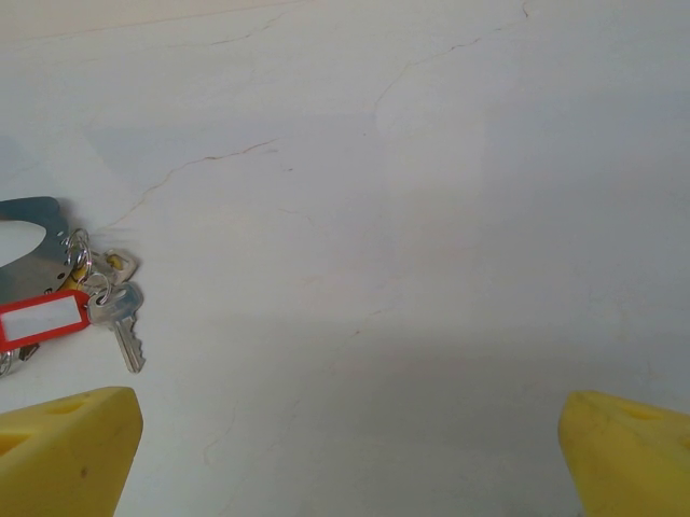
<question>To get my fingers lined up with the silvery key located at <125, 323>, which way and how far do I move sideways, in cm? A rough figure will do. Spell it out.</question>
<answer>eleven centimetres to the left</answer>
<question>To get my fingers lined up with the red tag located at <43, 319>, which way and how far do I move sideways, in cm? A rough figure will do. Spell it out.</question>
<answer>fifteen centimetres to the left</answer>
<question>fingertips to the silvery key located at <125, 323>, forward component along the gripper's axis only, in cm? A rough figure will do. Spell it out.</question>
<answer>ten centimetres</answer>
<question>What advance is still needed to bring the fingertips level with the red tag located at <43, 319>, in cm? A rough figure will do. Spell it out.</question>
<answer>ten centimetres</answer>
